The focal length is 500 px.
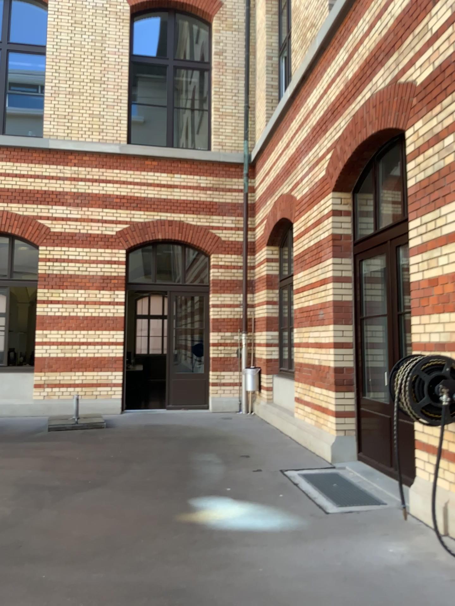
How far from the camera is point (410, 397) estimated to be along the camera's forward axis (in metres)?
3.27

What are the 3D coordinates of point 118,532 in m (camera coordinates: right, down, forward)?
(-0.79, 1.66, 3.61)

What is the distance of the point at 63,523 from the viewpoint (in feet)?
12.4

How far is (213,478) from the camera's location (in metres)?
4.90

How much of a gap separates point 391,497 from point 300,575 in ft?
5.49

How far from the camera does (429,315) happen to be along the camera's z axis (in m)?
3.95

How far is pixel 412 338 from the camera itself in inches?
163

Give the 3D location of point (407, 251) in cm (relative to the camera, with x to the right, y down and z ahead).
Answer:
(149, -42, 417)

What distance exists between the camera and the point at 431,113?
3.84m

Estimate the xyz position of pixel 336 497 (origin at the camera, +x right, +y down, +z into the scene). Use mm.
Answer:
(925, 1679, 4305)

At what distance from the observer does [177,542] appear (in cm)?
343

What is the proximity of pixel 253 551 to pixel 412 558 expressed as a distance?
983 millimetres

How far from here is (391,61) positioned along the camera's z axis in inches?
179

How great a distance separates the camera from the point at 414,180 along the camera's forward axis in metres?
4.05
